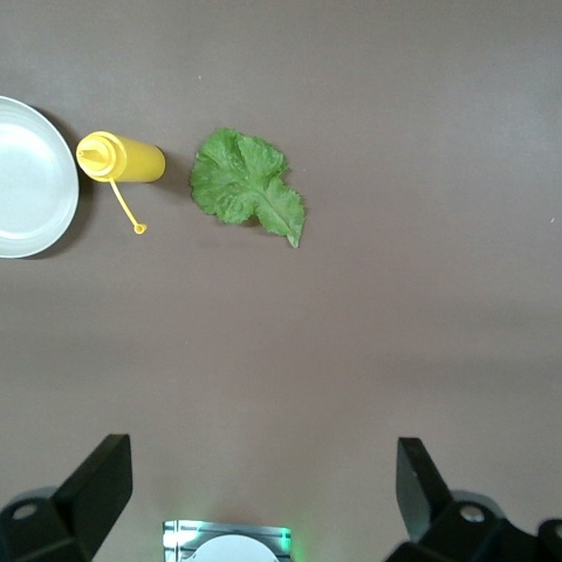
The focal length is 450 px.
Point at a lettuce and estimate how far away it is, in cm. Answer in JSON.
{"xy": [246, 190], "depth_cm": 56.6}
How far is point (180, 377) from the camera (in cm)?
64.2
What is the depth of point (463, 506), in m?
0.107
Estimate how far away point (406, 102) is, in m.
0.554
